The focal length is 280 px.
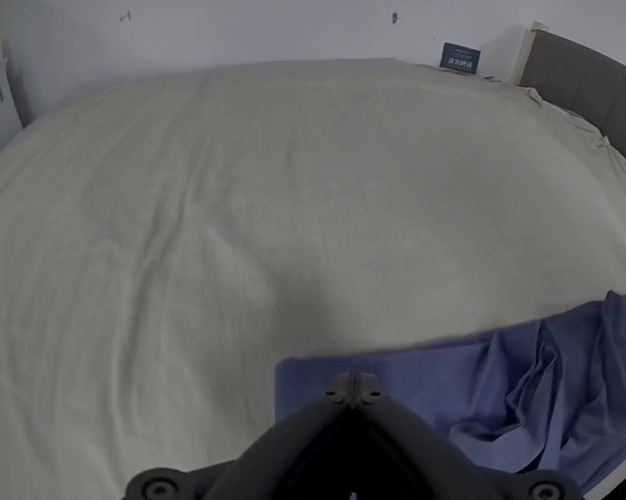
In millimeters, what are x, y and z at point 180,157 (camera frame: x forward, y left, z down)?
(349, 184, -125)

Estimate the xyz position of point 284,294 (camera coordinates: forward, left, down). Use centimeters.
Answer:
(22.1, 2.3, 3.5)

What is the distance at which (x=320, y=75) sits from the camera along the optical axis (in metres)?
0.635

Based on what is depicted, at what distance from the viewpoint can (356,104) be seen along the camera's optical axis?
0.482m

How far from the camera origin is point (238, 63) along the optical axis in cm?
86.1

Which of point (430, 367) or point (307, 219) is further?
point (307, 219)

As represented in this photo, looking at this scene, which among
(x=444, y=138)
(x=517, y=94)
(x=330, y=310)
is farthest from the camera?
(x=517, y=94)

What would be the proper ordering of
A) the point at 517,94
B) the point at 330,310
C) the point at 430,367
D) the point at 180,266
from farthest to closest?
1. the point at 517,94
2. the point at 180,266
3. the point at 330,310
4. the point at 430,367

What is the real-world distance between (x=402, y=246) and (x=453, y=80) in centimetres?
75.8

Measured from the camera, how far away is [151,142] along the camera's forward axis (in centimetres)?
38.6

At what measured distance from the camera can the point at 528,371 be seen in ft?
0.502

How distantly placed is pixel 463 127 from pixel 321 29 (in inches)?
27.73

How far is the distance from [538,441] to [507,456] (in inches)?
1.01

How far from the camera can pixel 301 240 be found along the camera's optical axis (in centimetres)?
25.8

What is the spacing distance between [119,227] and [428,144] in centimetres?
42.7

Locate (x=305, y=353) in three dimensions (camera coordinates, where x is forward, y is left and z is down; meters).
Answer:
(0.191, 0.007, 0.073)

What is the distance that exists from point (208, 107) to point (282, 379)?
504 mm

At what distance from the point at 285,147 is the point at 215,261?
0.647 feet

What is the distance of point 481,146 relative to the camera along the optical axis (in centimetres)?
39.7

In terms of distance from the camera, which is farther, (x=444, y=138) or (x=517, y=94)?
(x=517, y=94)

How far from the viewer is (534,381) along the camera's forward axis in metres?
0.146

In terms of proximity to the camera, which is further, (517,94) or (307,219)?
(517,94)

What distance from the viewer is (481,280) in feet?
0.753
